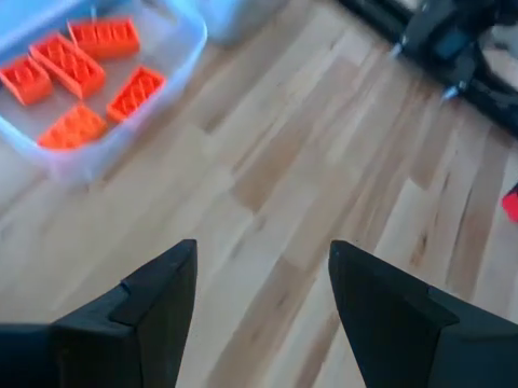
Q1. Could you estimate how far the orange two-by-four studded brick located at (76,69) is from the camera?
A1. 33.9cm

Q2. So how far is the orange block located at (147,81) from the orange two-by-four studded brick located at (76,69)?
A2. 6.8cm

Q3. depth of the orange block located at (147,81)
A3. 35.5cm

